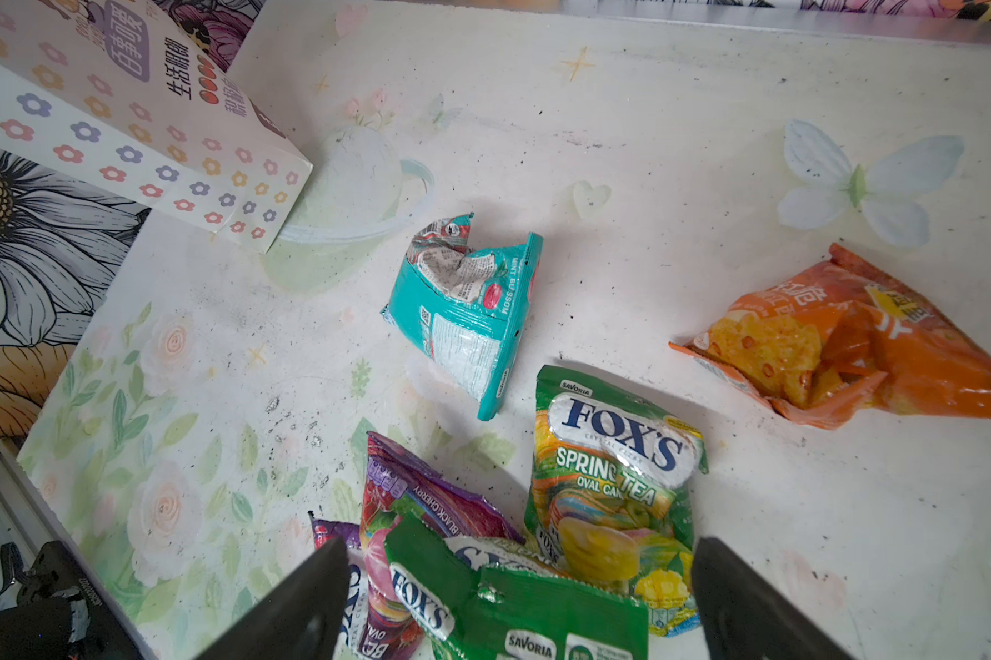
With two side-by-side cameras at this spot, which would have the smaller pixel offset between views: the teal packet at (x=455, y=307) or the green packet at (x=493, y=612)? The teal packet.
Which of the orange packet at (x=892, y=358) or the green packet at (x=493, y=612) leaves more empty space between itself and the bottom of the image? The orange packet.
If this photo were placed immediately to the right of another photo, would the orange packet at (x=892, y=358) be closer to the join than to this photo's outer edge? No.
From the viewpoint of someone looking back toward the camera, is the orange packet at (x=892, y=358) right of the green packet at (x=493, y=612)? No.
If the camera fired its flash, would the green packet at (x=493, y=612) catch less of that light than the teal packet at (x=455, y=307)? No.
